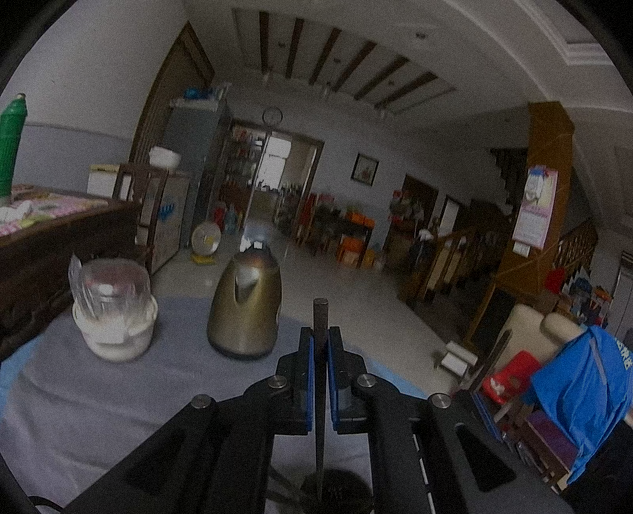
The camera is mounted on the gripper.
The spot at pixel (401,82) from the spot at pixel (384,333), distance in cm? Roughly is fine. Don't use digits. three hundred nine centimetres
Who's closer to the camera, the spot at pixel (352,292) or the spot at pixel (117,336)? the spot at pixel (117,336)
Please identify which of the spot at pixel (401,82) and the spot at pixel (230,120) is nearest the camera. the spot at pixel (401,82)
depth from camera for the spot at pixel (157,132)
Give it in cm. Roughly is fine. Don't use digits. one hundred ninety-six centimetres
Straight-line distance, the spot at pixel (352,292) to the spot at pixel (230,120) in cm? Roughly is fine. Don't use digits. two hundred eighty-five centimetres
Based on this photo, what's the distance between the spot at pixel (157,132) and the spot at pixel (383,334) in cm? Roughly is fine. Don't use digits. three hundred twenty centimetres
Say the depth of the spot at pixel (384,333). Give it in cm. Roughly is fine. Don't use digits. two hundred eleven centimetres
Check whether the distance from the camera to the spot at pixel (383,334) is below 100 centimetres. no
